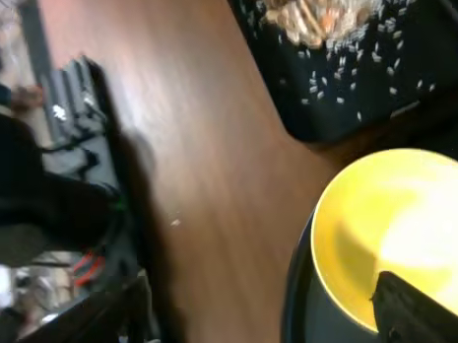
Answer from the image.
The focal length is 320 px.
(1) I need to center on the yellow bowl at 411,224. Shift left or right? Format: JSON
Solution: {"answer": "right"}
